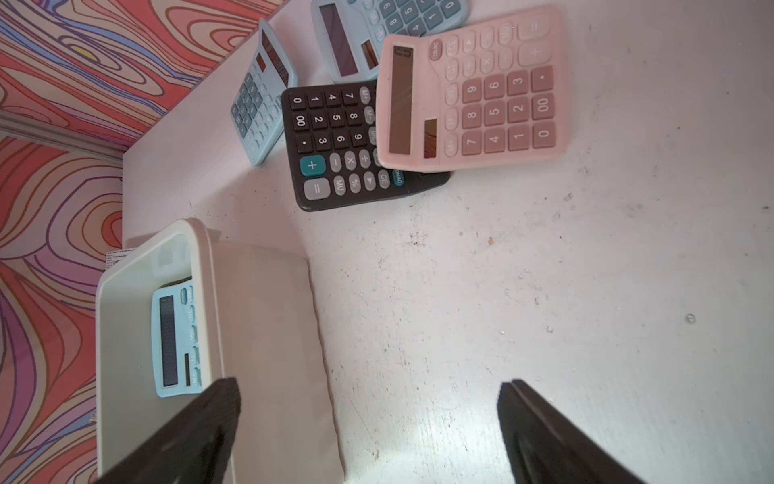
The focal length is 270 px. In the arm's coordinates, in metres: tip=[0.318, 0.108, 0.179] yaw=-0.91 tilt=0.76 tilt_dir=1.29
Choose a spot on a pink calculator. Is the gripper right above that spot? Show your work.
Pink calculator: at (471, 88)
Going straight down, the gripper lands at: (469, 325)
Error right in the picture ≈ 0.014 m
Error up in the picture ≈ 0.193 m
Picture right, in the arm's axes = (cos(yaw), sin(yaw)) = (cos(-0.91), sin(-0.91)) = (0.614, -0.790)
Picture up, in the arm's axes = (-sin(yaw), cos(yaw)) = (0.790, 0.614)
Move = error right × picture right + error up × picture up = 0.014 × (0.614, -0.790) + 0.193 × (0.790, 0.614) = (0.161, 0.107) m
New position = tip + move = (0.318, 0.108) + (0.161, 0.107) = (0.479, 0.215) m
Length of the move = √(0.161² + 0.107²) = 0.193 m
Lined up (within 0.02 m)? 0.193 ≥ 0.02, so no
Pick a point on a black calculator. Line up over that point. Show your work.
Black calculator: at (340, 175)
Going straight down, the gripper lands at: (469, 325)
Error right in the picture ≈ -0.103 m
Error up in the picture ≈ 0.128 m
Picture right, in the arm's axes = (cos(yaw), sin(yaw)) = (cos(-0.91), sin(-0.91)) = (0.614, -0.790)
Picture up, in the arm's axes = (-sin(yaw), cos(yaw)) = (0.790, 0.614)
Move = error right × picture right + error up × picture up = -0.103 × (0.614, -0.790) + 0.128 × (0.790, 0.614) = (0.038, 0.160) m
New position = tip + move = (0.318, 0.108) + (0.038, 0.160) = (0.356, 0.268) m
Length of the move = √(0.038² + 0.160²) = 0.164 m
Already lined up (within 0.02 m)? 0.164 ≥ 0.02, so no
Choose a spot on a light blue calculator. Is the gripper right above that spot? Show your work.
Light blue calculator: at (173, 315)
Going straight down, the gripper lands at: (469, 325)
Error right in the picture ≈ -0.327 m
Error up in the picture ≈ -0.005 m (measured parallel to the ground, though from here the point appears above the landing spot)
Picture right, in the arm's axes = (cos(yaw), sin(yaw)) = (cos(-0.91), sin(-0.91)) = (0.614, -0.790)
Picture up, in the arm's axes = (-sin(yaw), cos(yaw)) = (0.790, 0.614)
Move = error right × picture right + error up × picture up = -0.327 × (0.614, -0.790) + (-0.005) × (0.790, 0.614) = (-0.205, 0.255) m
New position = tip + move = (0.318, 0.108) + (-0.205, 0.255) = (0.113, 0.363) m
Length of the move = √((-0.205)² + 0.255²) = 0.327 m
Lined up (within 0.02 m)? 0.327 ≥ 0.02, so no
